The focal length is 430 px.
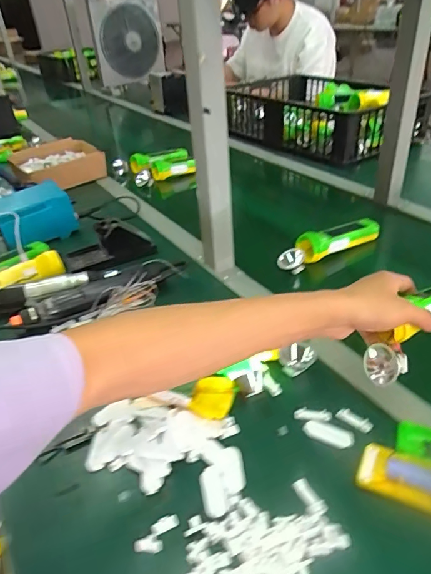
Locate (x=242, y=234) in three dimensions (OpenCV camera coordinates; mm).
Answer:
(101, -199, 1635)

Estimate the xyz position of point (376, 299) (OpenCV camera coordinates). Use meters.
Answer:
(0.157, 0.013, 0.419)

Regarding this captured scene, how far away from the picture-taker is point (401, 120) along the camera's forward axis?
85.2cm

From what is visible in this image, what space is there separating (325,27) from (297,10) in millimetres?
155

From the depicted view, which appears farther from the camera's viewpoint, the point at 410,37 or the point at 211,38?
the point at 410,37

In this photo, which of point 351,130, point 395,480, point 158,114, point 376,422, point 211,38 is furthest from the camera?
point 158,114

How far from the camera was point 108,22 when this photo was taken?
2303 millimetres

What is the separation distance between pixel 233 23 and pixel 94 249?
5.178 feet

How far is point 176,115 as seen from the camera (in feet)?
6.359

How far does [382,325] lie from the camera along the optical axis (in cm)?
42.6

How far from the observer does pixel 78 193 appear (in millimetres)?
1155

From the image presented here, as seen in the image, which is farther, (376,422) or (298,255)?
(298,255)

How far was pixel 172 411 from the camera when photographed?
488 millimetres

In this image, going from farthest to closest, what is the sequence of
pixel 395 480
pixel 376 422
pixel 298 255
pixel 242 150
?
1. pixel 242 150
2. pixel 298 255
3. pixel 376 422
4. pixel 395 480

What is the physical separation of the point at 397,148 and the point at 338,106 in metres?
0.471

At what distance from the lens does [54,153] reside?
1.331 meters

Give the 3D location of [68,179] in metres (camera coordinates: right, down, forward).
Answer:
(-0.382, -0.280, 1.114)

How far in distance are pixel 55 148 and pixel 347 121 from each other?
876 millimetres

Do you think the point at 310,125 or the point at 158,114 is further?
the point at 158,114

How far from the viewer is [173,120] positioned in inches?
75.95

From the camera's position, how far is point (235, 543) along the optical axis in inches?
14.83

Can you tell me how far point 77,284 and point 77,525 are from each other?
0.380 meters

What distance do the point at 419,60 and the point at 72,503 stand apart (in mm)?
906
